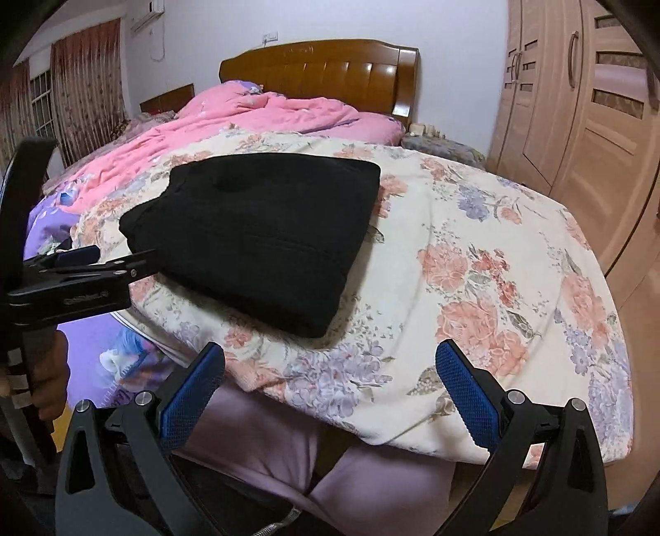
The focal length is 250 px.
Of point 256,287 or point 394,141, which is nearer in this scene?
point 256,287

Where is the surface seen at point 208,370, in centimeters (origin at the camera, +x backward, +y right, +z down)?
(-9.0, -5.0, 4.0)

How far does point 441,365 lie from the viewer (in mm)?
106

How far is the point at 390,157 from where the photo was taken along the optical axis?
50.8cm

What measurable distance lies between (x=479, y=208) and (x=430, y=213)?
11.2 cm

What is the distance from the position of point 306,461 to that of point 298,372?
176mm

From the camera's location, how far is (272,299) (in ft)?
0.596

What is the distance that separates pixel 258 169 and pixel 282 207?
109 mm

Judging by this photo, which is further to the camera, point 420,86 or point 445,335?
point 420,86

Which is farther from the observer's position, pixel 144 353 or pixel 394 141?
pixel 394 141

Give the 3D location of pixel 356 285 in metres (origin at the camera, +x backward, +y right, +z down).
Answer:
(-0.254, 0.025, 0.012)

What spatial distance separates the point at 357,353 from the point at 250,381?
0.296 feet

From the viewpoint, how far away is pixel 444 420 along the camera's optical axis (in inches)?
6.21

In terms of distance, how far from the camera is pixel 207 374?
9.0 cm

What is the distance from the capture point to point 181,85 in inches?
80.38

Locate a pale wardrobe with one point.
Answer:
(586, 103)

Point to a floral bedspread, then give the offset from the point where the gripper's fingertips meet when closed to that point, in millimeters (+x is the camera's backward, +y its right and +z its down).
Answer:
[474,264], offset (-148, 173, -47)

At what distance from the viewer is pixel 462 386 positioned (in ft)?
0.273

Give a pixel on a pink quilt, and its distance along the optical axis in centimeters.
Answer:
[264,116], 105.9 centimeters

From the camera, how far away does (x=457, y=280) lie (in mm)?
259

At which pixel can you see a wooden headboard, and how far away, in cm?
(322, 70), 143.7 cm
